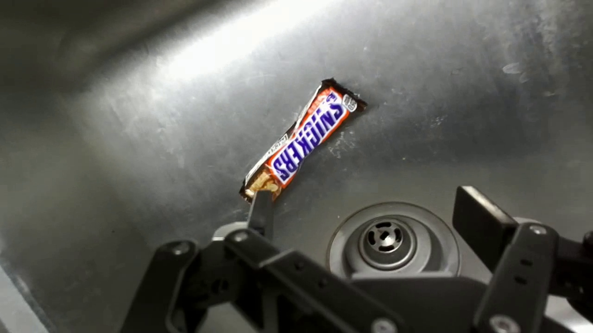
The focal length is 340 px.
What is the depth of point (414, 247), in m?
0.315
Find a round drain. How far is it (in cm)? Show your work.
Pixel: (394, 238)
Opposite edges: (331, 241), (454, 237)
Apparent span = sqrt((454 - 331)^2 + (241 - 237)^2) = 123 px
Real span ≈ 10.6 cm
Distance from the camera = focal length * real span / apparent span = 340 * 10.6 / 123 = 29.3 cm
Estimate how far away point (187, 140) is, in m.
0.280
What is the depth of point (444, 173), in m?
0.275
